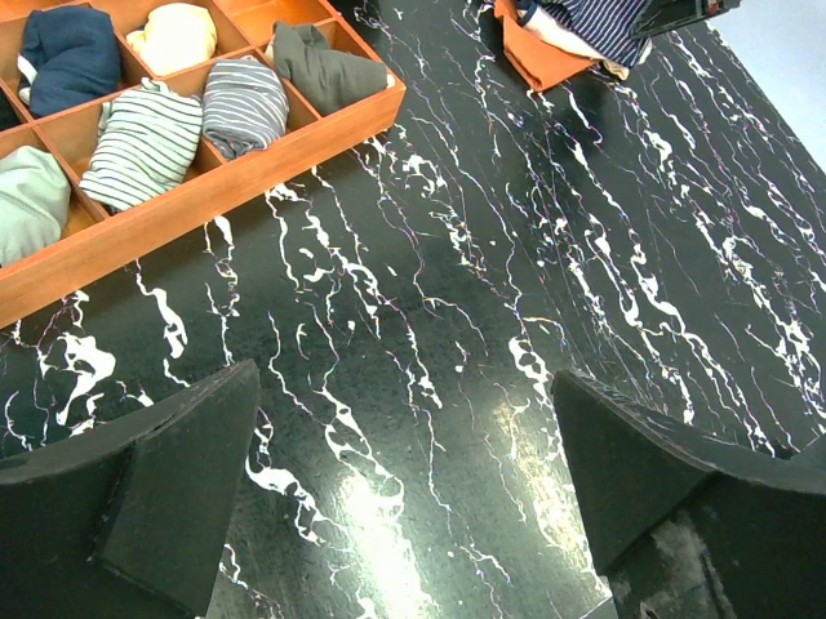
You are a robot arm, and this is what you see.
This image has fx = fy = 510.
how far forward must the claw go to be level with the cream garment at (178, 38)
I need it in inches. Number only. 13.0
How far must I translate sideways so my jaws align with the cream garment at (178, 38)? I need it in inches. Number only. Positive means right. -7.2
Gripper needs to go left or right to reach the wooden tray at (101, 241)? left
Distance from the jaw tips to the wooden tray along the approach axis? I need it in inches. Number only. 6.0
